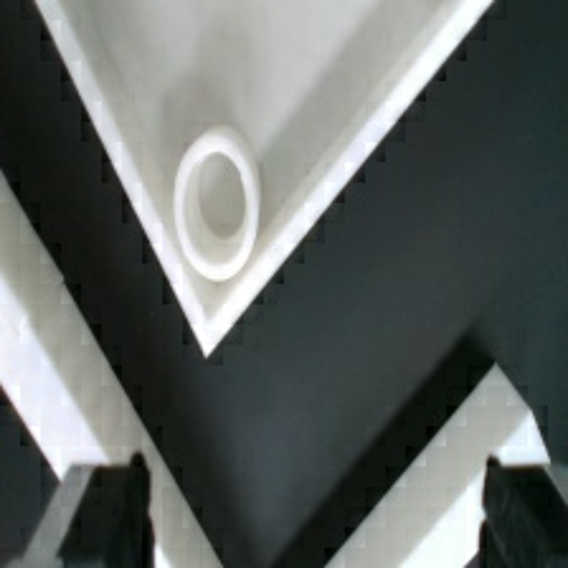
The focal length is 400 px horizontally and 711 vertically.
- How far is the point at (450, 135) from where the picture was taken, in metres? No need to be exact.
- Close to 0.18 m.
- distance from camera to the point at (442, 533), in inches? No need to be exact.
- Looks like 7 in.
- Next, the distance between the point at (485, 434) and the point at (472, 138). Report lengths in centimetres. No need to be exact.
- It comes to 8 cm.
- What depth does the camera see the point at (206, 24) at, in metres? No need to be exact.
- It's roughly 0.17 m from the lens.
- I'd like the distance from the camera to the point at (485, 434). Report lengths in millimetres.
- It's 187 mm away.
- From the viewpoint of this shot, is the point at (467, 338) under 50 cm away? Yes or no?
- Yes
